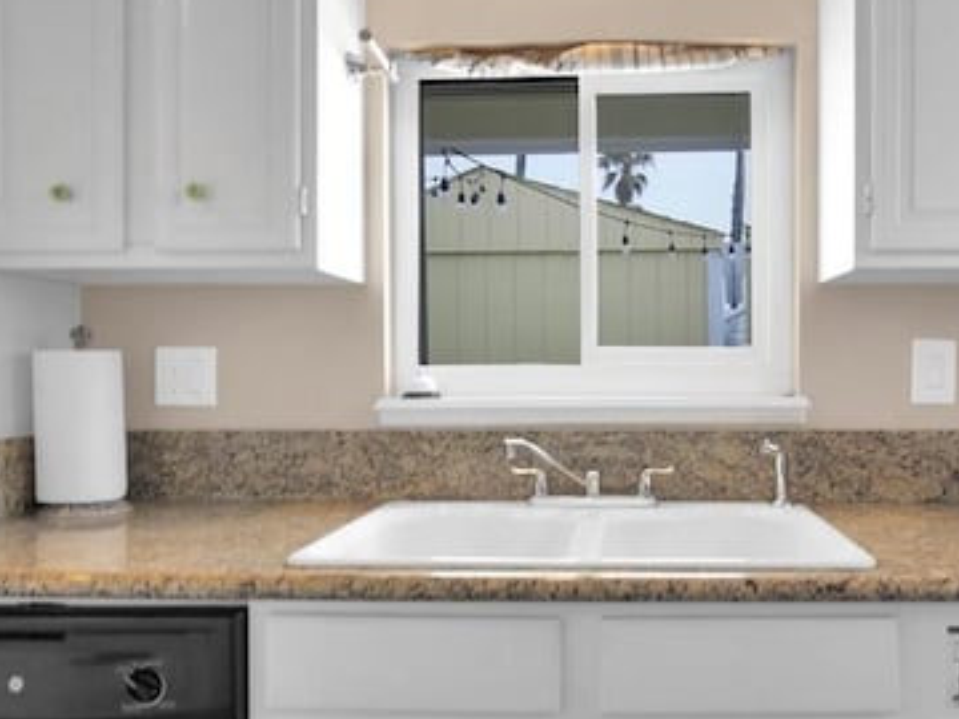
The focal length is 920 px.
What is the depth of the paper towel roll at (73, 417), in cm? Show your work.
Endpoints: (77, 348), (80, 505)
Actual span ≈ 30.2 cm
Span in pixels = √((80 − 77)² + (505 − 348)²) = 157 px
Depth = focal length × actual span ÷ span in pixels = 920 × 30.2 ÷ 157 = 177.0 cm
